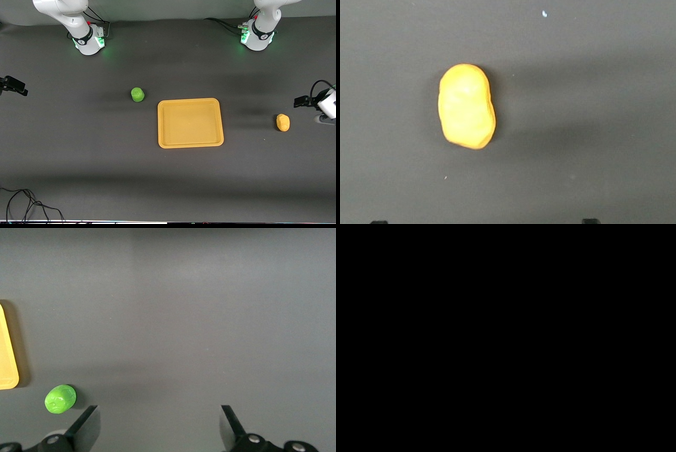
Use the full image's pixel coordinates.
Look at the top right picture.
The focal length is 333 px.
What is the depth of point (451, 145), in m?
0.40
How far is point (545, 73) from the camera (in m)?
0.38
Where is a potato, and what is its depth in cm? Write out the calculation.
Position in the image: (465, 105)
Opposite edges: (457, 64), (474, 149)
Size in the image = √((474 − 457)² + (149 − 64)²) = 87 px
Actual size ≈ 9.1 cm
Distance = focal length × actual size / size in the image = 333 × 9.1 / 87 = 34.8 cm
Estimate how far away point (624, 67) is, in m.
0.38
